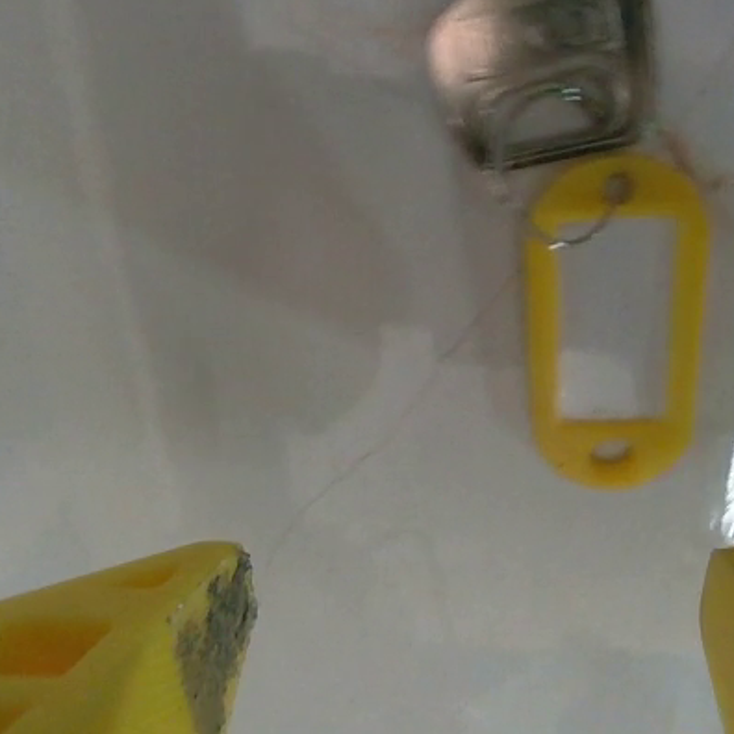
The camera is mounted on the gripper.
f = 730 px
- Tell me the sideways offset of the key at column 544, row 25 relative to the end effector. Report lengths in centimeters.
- Right by 0.7 centimetres.
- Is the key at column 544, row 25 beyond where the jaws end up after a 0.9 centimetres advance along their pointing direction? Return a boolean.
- True
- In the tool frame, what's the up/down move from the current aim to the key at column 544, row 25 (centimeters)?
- Up by 6.5 centimetres.
